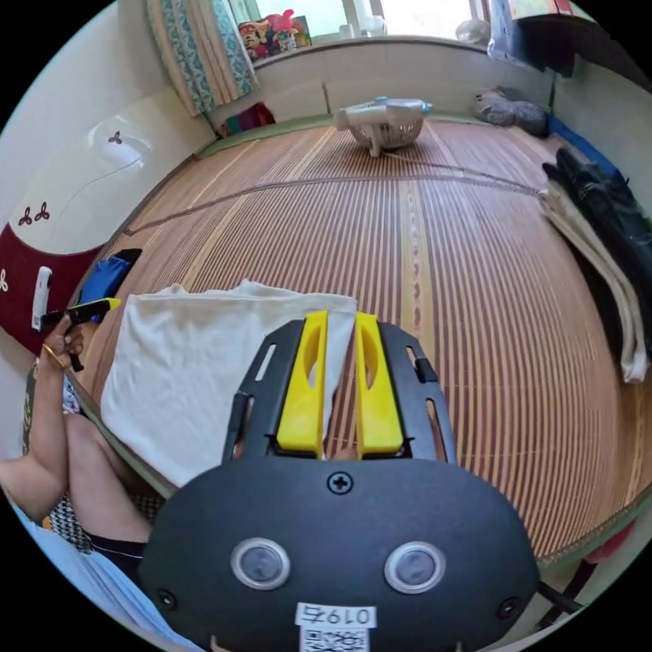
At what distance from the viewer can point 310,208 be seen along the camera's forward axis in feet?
1.917

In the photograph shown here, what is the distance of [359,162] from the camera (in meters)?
0.705

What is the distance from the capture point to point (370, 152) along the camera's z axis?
0.748 m

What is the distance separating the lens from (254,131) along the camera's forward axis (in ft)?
4.669

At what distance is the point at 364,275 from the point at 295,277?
15.2cm

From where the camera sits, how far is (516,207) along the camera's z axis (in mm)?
411

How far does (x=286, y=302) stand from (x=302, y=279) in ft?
0.243

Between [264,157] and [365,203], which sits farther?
[264,157]

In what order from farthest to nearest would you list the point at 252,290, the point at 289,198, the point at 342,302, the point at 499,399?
the point at 289,198 > the point at 252,290 > the point at 342,302 > the point at 499,399

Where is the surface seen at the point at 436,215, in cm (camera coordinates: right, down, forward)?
(27.8, -28.0, 45.6)

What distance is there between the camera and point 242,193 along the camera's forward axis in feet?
2.481

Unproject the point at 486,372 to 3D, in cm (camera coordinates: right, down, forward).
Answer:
(25.5, 7.8, 28.1)

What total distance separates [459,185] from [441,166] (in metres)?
0.156

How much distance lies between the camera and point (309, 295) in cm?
40.0

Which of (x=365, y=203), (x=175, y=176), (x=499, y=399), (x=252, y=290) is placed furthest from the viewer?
(x=175, y=176)

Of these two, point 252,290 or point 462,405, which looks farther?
point 252,290

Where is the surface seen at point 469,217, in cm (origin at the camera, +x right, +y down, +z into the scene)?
(36.4, -27.5, 42.9)

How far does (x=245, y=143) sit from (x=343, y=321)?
184.7 centimetres

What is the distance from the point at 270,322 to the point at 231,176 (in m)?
1.020

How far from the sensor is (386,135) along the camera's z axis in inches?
26.33

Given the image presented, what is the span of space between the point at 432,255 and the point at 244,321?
422 mm

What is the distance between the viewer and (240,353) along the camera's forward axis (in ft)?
1.359

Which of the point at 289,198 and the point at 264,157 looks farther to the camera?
the point at 264,157
